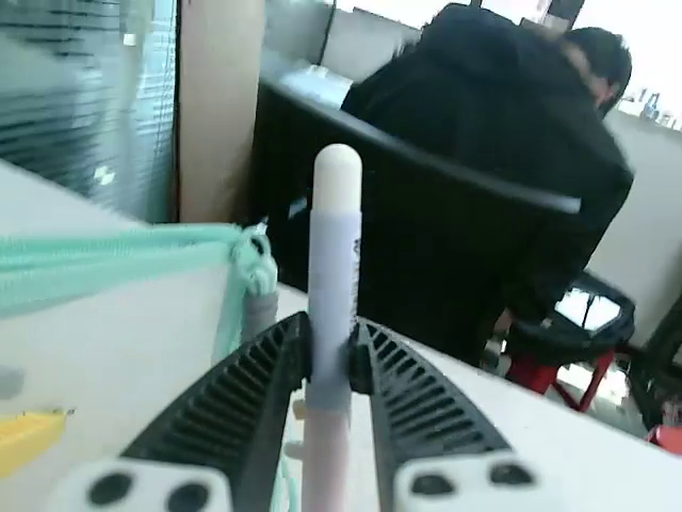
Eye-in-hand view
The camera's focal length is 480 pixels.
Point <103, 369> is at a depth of 39.2 cm.
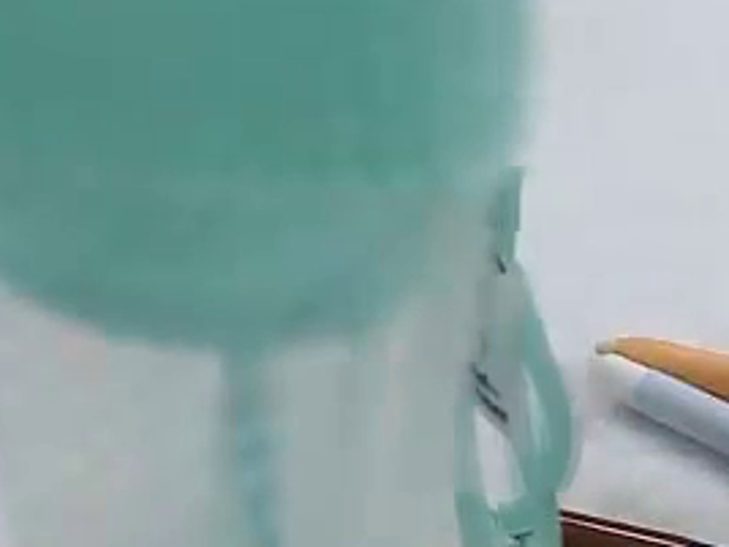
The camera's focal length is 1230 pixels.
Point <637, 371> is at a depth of 32.2 cm.
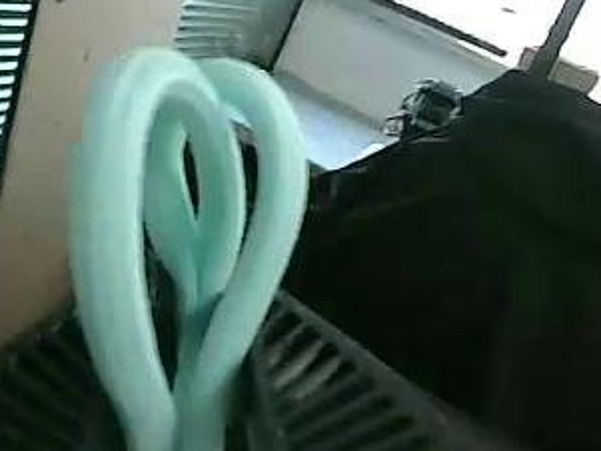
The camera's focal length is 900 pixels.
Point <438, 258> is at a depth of 81.0 cm.
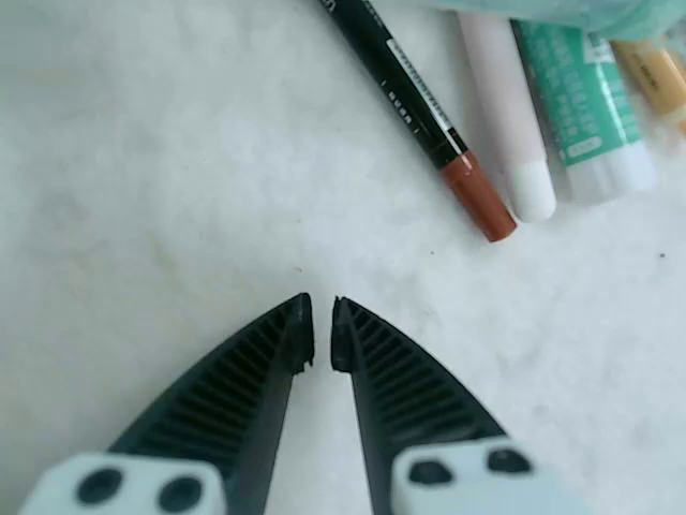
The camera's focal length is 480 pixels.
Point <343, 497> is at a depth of 17.0 cm.
